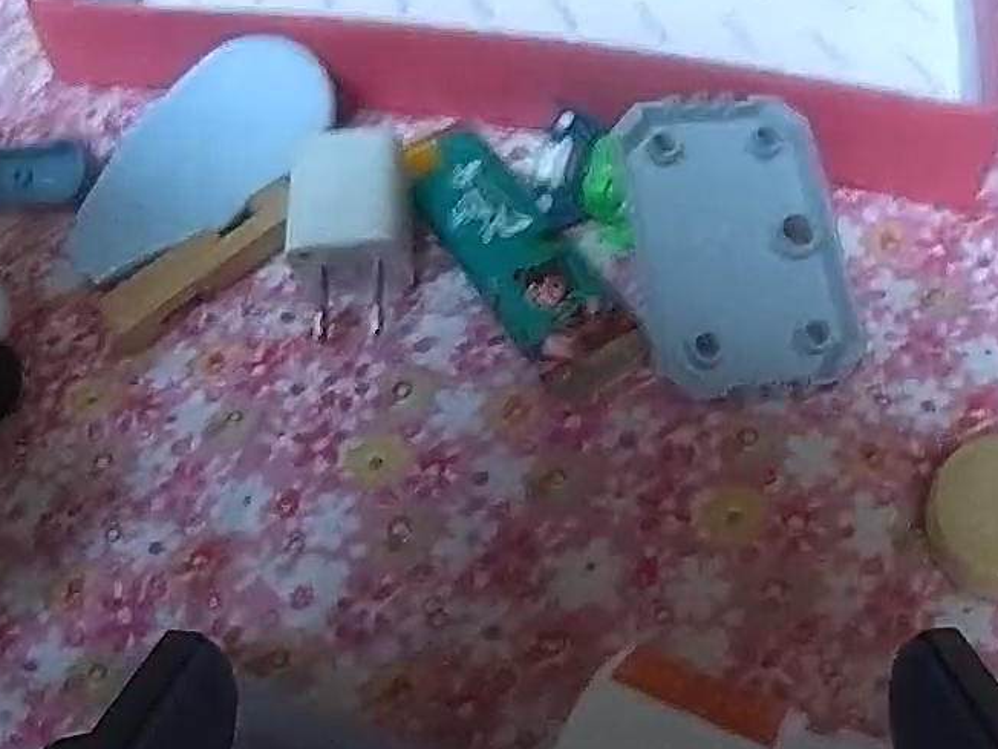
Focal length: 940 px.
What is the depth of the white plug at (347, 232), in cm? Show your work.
Real span ≈ 2.6 cm
Opposite edges: (287, 236), (409, 229)
Span in the image = √((409 − 287)² + (236 − 229)²) = 122 px
Distance from the camera = focal length × real span ÷ span in the image = 940 × 2.6 ÷ 122 = 20.0 cm
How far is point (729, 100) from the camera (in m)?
0.201
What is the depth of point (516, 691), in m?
0.153
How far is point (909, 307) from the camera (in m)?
0.199
